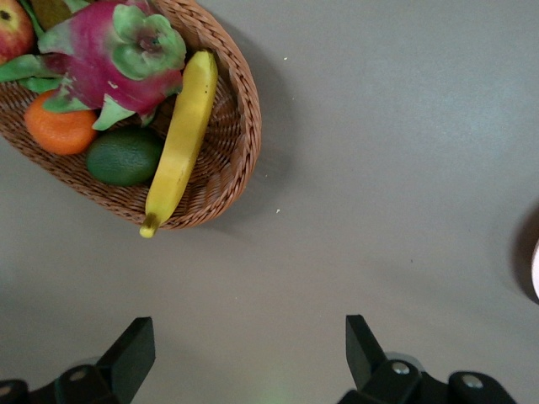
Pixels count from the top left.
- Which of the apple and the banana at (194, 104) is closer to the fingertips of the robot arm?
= banana
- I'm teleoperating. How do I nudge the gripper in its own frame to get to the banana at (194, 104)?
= left: 6.5 cm, up: 13.9 cm and forward: 17.9 cm
